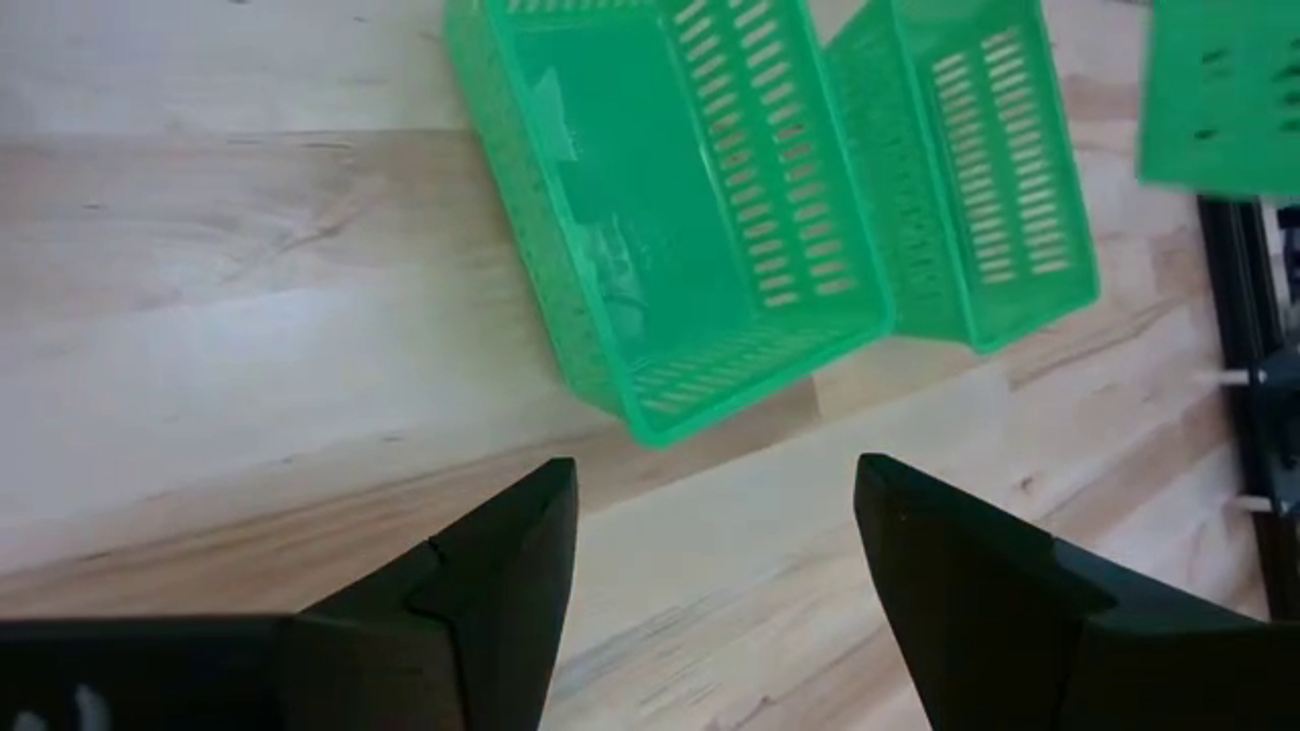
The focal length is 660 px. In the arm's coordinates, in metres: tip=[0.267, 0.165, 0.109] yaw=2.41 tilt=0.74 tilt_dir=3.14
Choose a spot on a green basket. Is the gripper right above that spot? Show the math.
Green basket: at (941, 61)
Going straight down, the gripper lands at: (479, 470)
Error right in the image ≈ 0.227 m
Error up in the image ≈ 0.204 m
Image right, in the arm's axes = (cos(yaw), sin(yaw)) = (cos(2.41), sin(2.41)) = (-0.744, 0.668)
Image up, in the arm's axes = (-sin(yaw), cos(yaw)) = (-0.668, -0.744)
Move = error right · image right + error up · image up = 0.227 · (-0.744, 0.668) + 0.204 · (-0.668, -0.744) = (-0.305, 0.000) m
Target = tip + move = (0.267, 0.165) + (-0.305, 0.000) = (-0.038, 0.165) m
Length of the move = √((-0.305)² + 0.000²) = 0.305 m
Lined up (within 0.02 m)? 0.305 ≥ 0.02, so no
